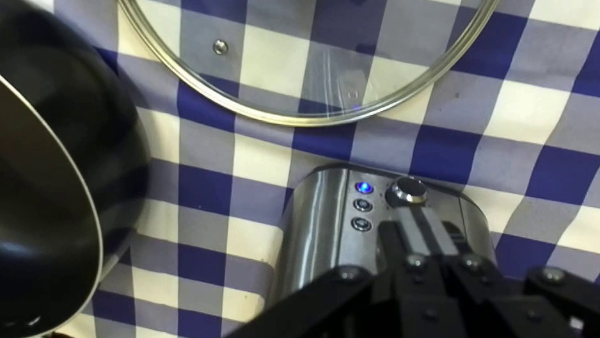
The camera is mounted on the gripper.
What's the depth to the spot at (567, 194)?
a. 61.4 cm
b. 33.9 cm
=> b. 33.9 cm
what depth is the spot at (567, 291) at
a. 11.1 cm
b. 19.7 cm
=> a. 11.1 cm
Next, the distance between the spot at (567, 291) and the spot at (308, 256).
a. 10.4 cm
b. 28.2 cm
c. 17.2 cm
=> c. 17.2 cm
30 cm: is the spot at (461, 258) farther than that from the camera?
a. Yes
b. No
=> b. No
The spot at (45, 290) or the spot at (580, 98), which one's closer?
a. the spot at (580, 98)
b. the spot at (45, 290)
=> a. the spot at (580, 98)
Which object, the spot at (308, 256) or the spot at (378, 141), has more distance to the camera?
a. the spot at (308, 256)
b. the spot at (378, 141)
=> b. the spot at (378, 141)
